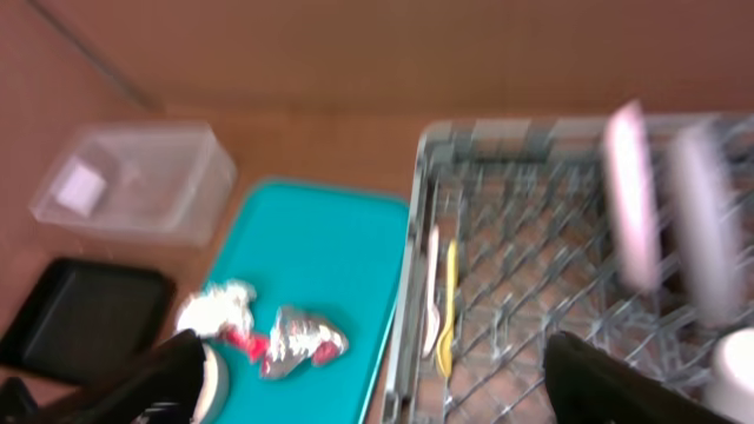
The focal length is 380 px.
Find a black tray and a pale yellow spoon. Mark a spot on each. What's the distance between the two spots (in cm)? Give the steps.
Black tray: at (90, 318), depth ≈ 64.3 cm
Pale yellow spoon: at (443, 355), depth ≈ 45.1 cm
Offset in the image plane ≈ 56.5 cm
Depth offset = 64.3 - 45.1 = 19.2 cm
Straight-line distance = sqrt(offset in the image plane^2 + depth offset^2) = sqrt(56.5^2 + 19.2^2) = 59.7 cm
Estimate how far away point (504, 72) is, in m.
0.556
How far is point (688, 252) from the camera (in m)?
0.310
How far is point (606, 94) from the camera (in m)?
0.542
